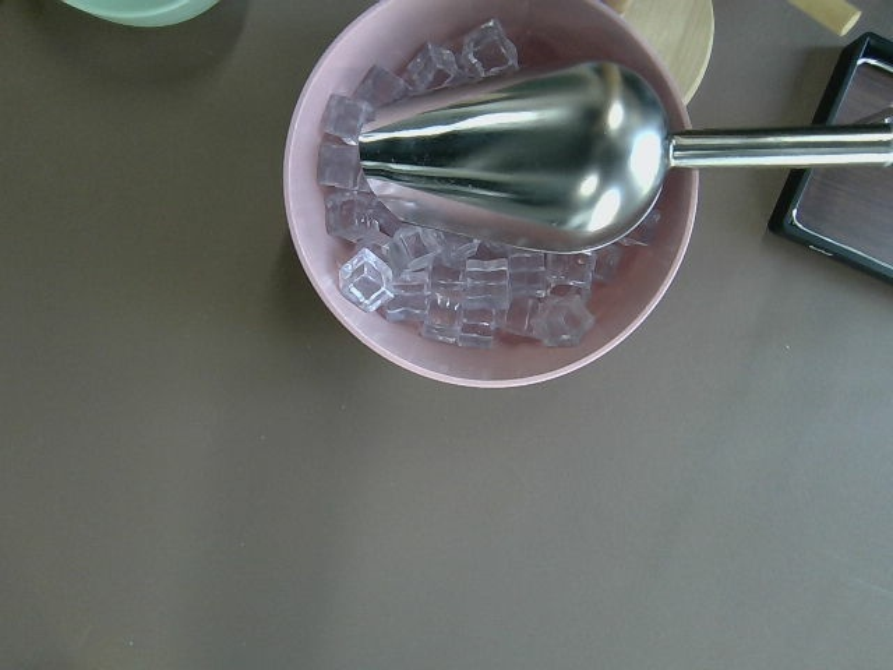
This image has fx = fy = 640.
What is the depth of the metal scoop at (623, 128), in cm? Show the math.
Actual size ≈ 7.2 cm
Edges: (611, 65), (641, 220)
Size in pixels = √((641 - 611)² + (220 - 65)²) = 158 px
Distance from the camera = focal length · actual size / size in pixels = 640 · 7.2 / 158 = 29.2 cm
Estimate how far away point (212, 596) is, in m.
0.409
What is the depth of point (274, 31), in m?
0.399
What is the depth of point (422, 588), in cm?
41.4
